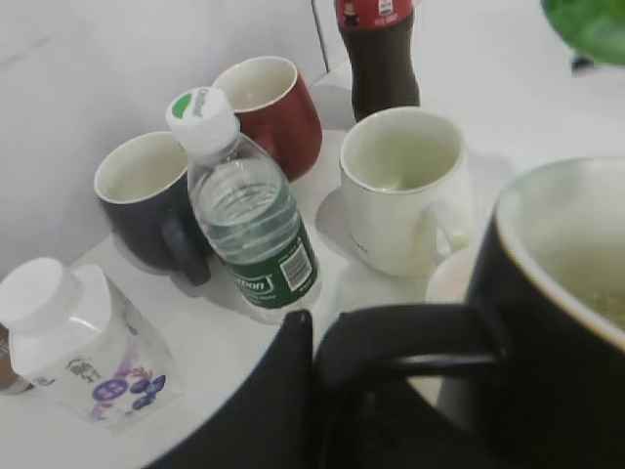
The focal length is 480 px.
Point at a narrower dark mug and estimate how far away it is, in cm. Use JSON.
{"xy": [147, 200], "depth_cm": 33.5}
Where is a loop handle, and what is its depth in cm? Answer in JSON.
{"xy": [410, 337], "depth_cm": 8.0}
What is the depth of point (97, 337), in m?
0.26
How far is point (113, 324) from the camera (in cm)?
26.7
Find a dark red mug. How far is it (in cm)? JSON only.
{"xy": [274, 111], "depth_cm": 39.3}
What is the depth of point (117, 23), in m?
0.37
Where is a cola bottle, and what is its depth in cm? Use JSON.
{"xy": [381, 54], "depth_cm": 38.6}
